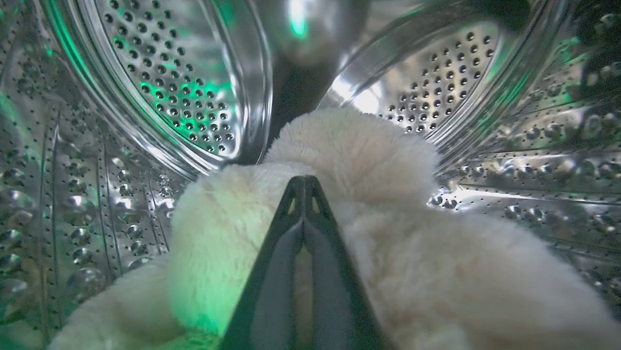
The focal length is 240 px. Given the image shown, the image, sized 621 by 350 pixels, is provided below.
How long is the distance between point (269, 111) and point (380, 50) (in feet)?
0.527

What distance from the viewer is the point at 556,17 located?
23.2cm

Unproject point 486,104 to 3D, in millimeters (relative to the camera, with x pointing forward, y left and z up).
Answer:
(296, -234, 83)

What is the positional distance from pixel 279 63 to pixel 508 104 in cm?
28.4

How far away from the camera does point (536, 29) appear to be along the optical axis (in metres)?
0.249

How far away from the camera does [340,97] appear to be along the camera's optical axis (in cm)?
32.1

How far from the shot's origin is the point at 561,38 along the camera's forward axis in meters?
0.234

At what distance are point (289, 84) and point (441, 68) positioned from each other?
20.2cm

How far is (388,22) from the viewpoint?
0.274 meters

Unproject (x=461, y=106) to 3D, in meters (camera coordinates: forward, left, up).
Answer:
(0.314, -0.212, 0.084)

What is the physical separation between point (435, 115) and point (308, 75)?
18.8 cm

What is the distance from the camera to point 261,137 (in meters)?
0.330

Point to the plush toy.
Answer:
(388, 161)

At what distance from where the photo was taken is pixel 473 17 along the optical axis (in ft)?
0.902

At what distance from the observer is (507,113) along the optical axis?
277 mm
